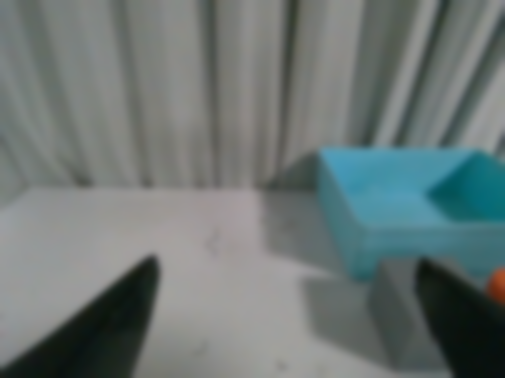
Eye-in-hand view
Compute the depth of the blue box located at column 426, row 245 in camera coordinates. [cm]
39.5
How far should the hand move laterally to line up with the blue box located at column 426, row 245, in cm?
21.2 right
